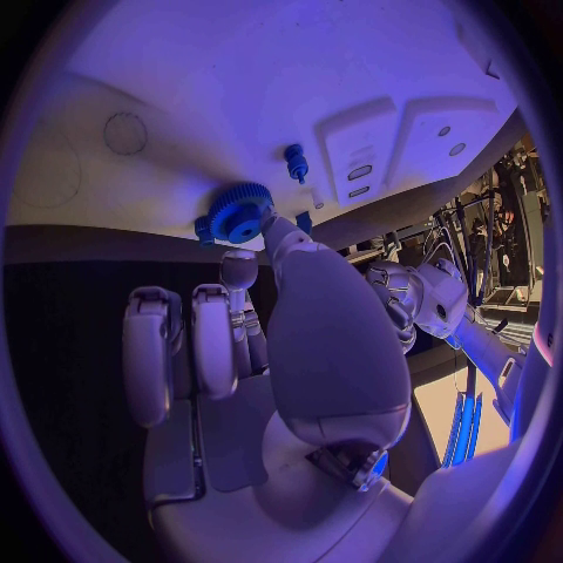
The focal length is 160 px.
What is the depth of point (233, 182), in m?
0.110
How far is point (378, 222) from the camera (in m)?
0.329
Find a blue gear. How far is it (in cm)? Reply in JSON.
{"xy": [235, 216], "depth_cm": 12.6}
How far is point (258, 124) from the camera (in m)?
0.070
